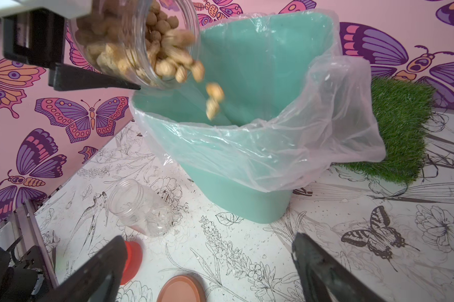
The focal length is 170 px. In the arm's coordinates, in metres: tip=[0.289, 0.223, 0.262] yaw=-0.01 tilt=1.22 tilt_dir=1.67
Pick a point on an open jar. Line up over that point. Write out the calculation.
Open jar: at (127, 42)
Where the gripper would land: (256, 292)
Offset right in the image ≈ -0.053 m
Offset up in the image ≈ 0.134 m
Image right, in the arm's axes = (cos(yaw), sin(yaw)) = (cos(-0.01), sin(-0.01)) = (1.000, -0.010)
Image up, in the arm's axes = (-sin(yaw), cos(yaw)) = (0.010, 1.000)
Move = offset right · image right + offset up · image up = -0.053 · (1.000, -0.010) + 0.134 · (0.010, 1.000) = (-0.052, 0.135) m
Goal = tip + move = (0.289, 0.223) + (-0.052, 0.135) = (0.237, 0.358) m
Distance to move = √((-0.052)² + 0.135²) = 0.145 m
Lined up before the move (within 0.02 m)? 0.145 ≥ 0.02, so no
